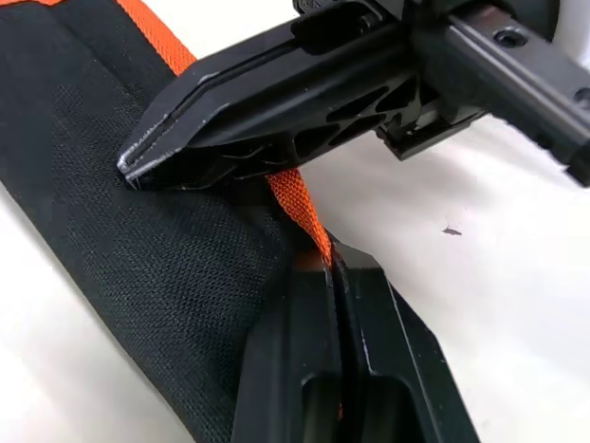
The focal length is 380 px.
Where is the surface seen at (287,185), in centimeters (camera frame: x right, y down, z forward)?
(-0.2, -1.0, 10.5)

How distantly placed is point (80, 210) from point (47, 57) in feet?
0.195

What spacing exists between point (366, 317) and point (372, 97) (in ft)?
0.179

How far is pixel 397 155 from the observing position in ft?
0.374

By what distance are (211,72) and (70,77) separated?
0.194 feet

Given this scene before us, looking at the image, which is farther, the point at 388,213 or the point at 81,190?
the point at 388,213

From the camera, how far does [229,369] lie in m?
0.079

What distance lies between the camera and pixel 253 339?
6.4 cm

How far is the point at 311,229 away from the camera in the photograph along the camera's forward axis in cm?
9.8

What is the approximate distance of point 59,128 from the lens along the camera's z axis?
0.346 feet

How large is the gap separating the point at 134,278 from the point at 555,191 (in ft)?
0.555

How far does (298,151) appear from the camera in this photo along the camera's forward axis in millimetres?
98

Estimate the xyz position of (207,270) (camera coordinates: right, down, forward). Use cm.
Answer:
(-2.1, 1.2, 8.9)

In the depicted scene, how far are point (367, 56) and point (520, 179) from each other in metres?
0.112

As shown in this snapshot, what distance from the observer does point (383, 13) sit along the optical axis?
87mm

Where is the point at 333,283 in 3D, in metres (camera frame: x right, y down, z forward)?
(0.008, 0.013, 0.080)

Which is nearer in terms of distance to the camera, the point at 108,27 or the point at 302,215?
the point at 302,215

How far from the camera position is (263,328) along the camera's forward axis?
6.5 cm

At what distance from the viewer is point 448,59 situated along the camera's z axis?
80 mm
